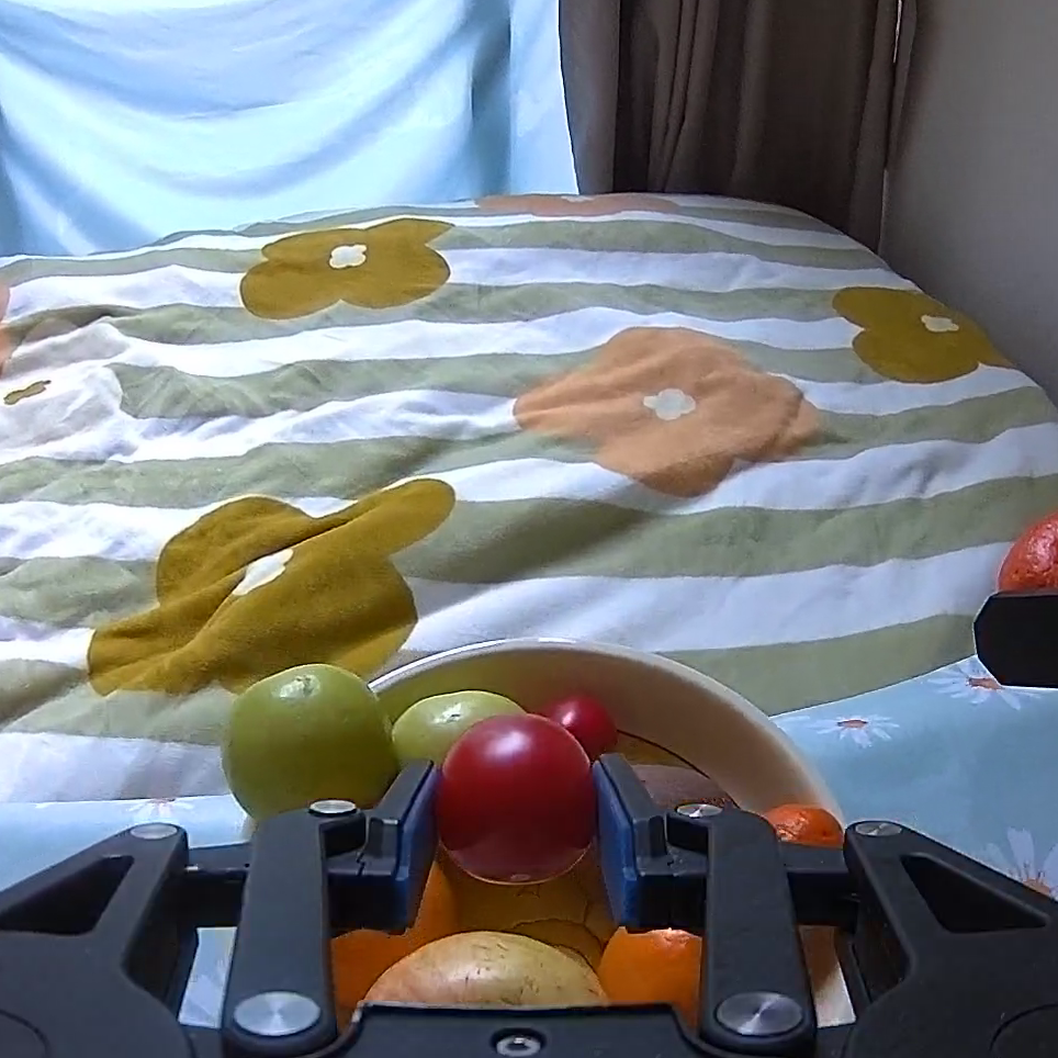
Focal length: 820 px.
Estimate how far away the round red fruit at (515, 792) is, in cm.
14.8
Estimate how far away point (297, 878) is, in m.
0.087
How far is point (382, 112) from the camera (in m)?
1.252
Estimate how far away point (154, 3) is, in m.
1.018
